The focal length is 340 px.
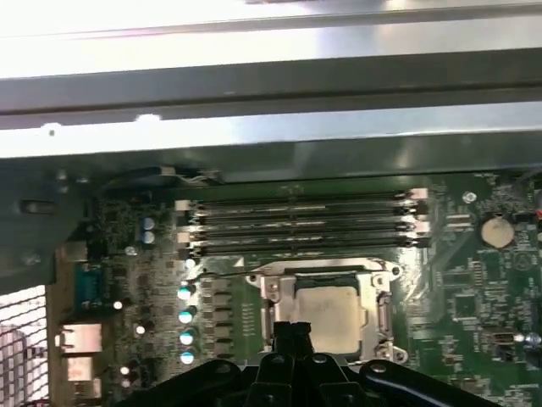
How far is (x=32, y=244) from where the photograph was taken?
0.155 meters

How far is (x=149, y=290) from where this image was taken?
0.738 feet

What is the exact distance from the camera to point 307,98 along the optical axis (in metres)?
0.077

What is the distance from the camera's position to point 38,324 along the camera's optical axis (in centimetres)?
18.3

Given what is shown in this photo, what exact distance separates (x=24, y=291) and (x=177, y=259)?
0.084 m

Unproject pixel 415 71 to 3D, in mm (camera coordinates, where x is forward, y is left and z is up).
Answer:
(76, -33, 31)

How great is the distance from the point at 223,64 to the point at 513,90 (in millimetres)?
67

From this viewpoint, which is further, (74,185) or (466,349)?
(466,349)

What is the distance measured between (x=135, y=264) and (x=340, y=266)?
13.6 cm

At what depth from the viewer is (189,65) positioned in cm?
7.6

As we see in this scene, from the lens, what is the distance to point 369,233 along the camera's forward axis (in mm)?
221

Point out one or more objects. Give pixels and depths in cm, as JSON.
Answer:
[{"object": "silver cpu cover", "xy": [268, 298], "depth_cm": 22.0}, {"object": "green motherboard", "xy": [461, 296], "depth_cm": 22.0}, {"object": "pale cpu", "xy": [336, 312], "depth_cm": 21.4}]

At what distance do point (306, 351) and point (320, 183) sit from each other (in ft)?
0.397

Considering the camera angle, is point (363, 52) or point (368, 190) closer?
point (363, 52)

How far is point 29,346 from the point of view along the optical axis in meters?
0.176

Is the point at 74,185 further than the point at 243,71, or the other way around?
the point at 74,185

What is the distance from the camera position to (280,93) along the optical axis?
0.076m

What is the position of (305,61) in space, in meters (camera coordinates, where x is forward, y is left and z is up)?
(0.076, -0.008, 0.033)
